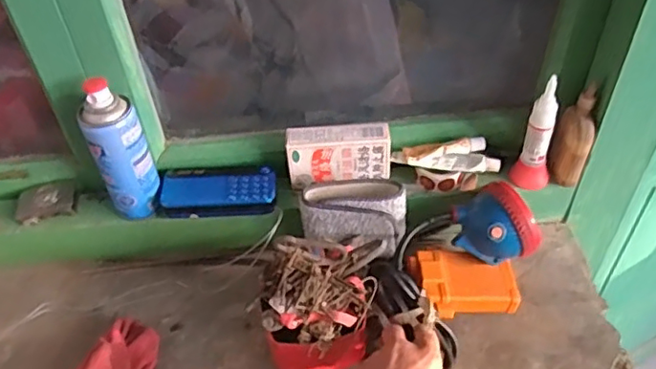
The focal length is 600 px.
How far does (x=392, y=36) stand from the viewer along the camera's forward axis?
173.9 cm

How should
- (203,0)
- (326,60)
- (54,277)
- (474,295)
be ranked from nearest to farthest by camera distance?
(474,295)
(54,277)
(203,0)
(326,60)

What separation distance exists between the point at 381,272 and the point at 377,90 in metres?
1.048

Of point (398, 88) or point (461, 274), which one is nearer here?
point (461, 274)

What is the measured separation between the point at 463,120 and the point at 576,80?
12.1 cm

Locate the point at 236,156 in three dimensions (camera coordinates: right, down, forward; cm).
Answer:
(-9.9, -3.1, 64.8)

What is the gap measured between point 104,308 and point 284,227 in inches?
8.20

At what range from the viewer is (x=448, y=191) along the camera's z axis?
0.626 m

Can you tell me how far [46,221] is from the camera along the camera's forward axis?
2.085ft

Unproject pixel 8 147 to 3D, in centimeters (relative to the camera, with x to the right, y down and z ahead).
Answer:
(-37.3, -4.3, 69.7)

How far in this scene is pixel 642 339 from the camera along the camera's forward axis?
1.336m

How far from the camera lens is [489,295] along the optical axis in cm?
58.8

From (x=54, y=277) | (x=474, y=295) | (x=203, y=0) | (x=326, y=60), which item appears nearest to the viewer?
(x=474, y=295)

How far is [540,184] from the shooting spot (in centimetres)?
63.0

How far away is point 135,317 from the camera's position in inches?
24.66

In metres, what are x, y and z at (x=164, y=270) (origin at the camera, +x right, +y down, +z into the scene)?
(-0.179, 0.093, 0.652)

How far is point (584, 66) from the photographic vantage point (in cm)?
58.0

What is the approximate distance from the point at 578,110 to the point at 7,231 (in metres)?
0.594

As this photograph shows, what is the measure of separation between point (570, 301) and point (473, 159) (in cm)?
17.5

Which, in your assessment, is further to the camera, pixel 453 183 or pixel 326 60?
pixel 326 60

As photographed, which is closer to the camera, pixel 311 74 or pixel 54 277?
pixel 54 277

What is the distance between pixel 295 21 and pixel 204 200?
1.304m

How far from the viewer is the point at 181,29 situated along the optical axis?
1.481m
